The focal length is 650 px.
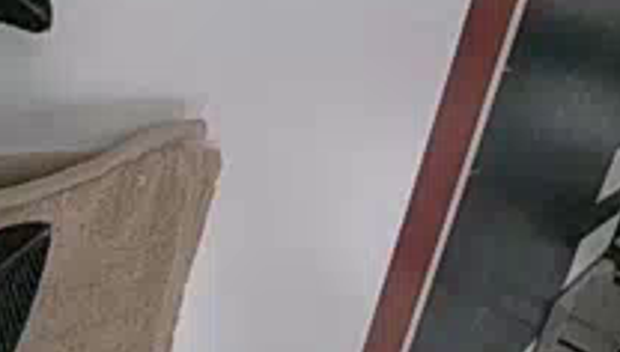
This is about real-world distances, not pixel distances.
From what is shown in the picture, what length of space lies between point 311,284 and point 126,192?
22.1cm

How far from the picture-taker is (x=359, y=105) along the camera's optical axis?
0.439 meters

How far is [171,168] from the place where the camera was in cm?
31.3

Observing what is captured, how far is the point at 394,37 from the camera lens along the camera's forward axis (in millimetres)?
440

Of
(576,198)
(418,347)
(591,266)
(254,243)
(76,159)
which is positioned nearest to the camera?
(76,159)

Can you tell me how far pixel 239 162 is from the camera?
0.368 meters

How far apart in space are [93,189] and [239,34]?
0.356 ft

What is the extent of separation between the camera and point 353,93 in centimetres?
42.7

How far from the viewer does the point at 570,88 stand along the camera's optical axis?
414.2 cm

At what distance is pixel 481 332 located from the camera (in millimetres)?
4648

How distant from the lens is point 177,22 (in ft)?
0.962

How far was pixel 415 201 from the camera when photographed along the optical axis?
2.872m

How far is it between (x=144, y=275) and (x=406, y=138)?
0.255m

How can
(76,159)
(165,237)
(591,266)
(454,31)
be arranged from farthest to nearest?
(591,266) > (454,31) > (165,237) > (76,159)

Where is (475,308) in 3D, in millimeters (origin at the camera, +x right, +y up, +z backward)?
(1058, -846, -4280)

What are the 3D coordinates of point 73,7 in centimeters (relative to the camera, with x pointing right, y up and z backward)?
(-9.5, 6.8, -25.0)

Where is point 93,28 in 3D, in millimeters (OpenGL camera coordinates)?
(-90, 62, -262)

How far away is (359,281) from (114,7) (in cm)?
34.4

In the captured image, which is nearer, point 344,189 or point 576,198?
point 344,189

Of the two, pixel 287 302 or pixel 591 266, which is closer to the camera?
pixel 287 302

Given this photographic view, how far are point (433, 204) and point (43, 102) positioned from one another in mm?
2869

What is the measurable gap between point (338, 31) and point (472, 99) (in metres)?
2.639

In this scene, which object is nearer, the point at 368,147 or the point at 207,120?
the point at 207,120
